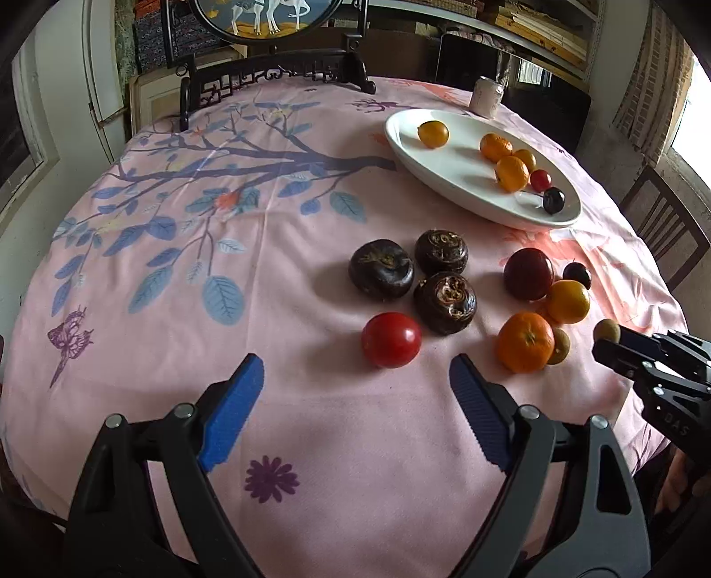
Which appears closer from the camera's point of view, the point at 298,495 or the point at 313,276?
the point at 298,495

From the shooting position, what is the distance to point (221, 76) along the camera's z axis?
1.167ft

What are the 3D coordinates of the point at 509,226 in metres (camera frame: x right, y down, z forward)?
(0.138, -0.049, 0.214)

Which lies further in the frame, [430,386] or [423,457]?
[430,386]

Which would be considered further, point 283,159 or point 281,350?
point 283,159

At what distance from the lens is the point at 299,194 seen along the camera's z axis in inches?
9.11

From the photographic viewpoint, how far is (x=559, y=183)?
0.895 ft

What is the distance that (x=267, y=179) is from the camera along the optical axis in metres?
0.24

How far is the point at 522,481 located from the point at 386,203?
0.734 ft

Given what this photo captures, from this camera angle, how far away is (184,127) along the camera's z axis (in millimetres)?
339

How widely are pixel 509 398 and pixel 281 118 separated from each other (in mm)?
419

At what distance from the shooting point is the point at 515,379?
145 millimetres

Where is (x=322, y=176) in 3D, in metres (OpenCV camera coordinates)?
(-0.032, -0.102, 0.251)

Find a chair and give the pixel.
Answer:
(662, 227)

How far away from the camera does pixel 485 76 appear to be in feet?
6.18

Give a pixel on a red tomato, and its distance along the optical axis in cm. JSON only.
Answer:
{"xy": [391, 339], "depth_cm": 13.1}

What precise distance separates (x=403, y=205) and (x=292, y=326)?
146 mm

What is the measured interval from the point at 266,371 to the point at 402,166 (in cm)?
24.0

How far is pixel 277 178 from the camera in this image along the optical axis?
24.5cm
